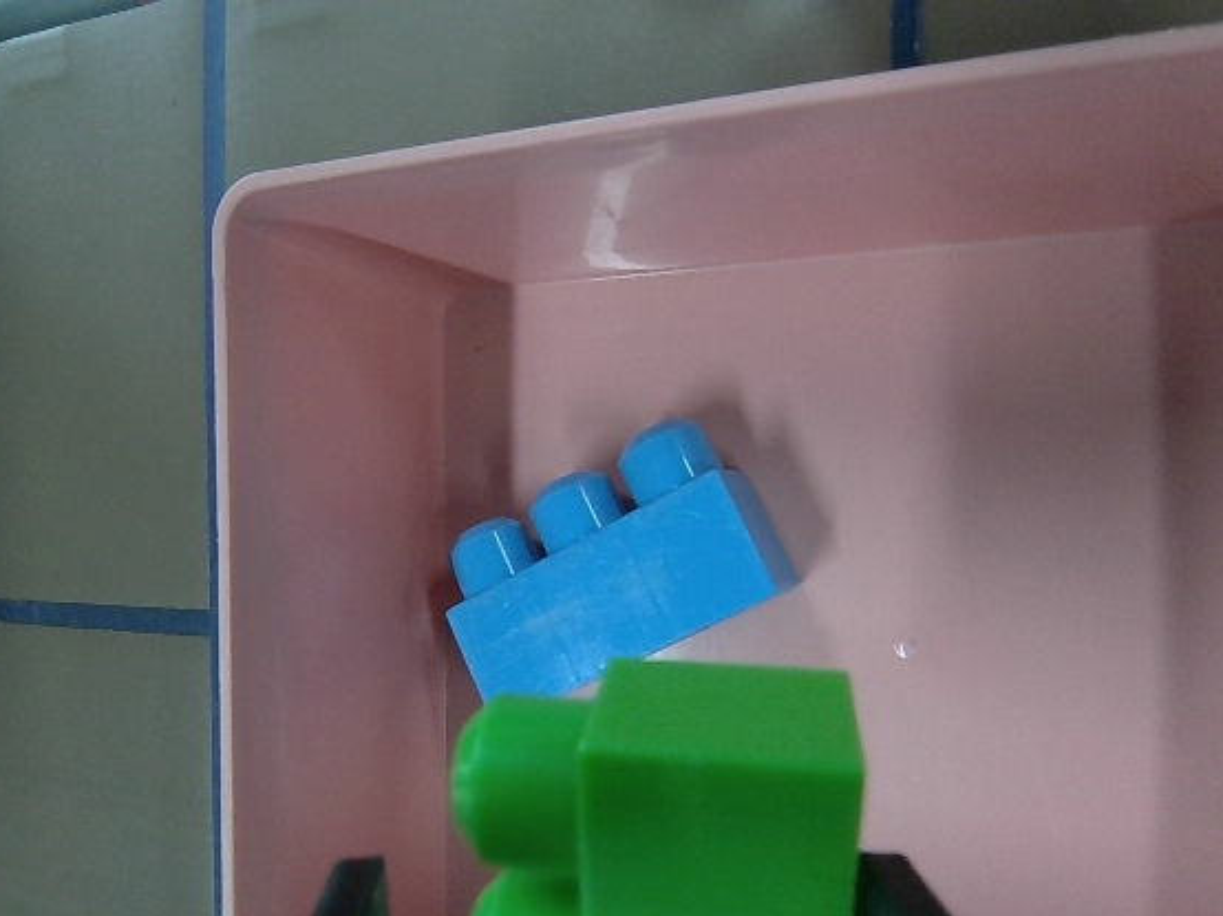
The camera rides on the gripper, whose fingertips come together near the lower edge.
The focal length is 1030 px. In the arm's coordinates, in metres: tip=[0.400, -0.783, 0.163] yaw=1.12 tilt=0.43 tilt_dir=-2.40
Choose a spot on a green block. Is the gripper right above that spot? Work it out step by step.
Green block: at (665, 914)
Spot straight below the gripper: (616, 899)
Error right in the image ≈ 0.014 m
Error up in the image ≈ 0.006 m
Image right, in the arm's axes = (cos(yaw), sin(yaw)) = (cos(1.12), sin(1.12)) = (0.436, 0.900)
Image up, in the arm's axes = (-sin(yaw), cos(yaw)) = (-0.900, 0.436)
Move = error right · image right + error up · image up = 0.014 · (0.436, 0.900) + 0.006 · (-0.900, 0.436) = (0.001, 0.015) m
New position = tip + move = (0.400, -0.783) + (0.001, 0.015) = (0.401, -0.768) m
Length of the move = √(0.001² + 0.015²) = 0.015 m
Lined up (within 0.02 m)? 0.015 < 0.02, so yes
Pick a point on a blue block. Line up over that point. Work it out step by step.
Blue block: at (628, 583)
Spot straight below the gripper: (616, 899)
Error right in the image ≈ -0.037 m
Error up in the image ≈ 0.047 m
Image right, in the arm's axes = (cos(yaw), sin(yaw)) = (cos(1.12), sin(1.12)) = (0.436, 0.900)
Image up, in the arm's axes = (-sin(yaw), cos(yaw)) = (-0.900, 0.436)
Move = error right · image right + error up · image up = -0.037 · (0.436, 0.900) + 0.047 · (-0.900, 0.436) = (-0.058, -0.013) m
New position = tip + move = (0.400, -0.783) + (-0.058, -0.013) = (0.342, -0.796) m
Length of the move = √((-0.058)² + (-0.013)²) = 0.059 m
Lined up before the move (within 0.02 m)? 0.059 ≥ 0.02, so no
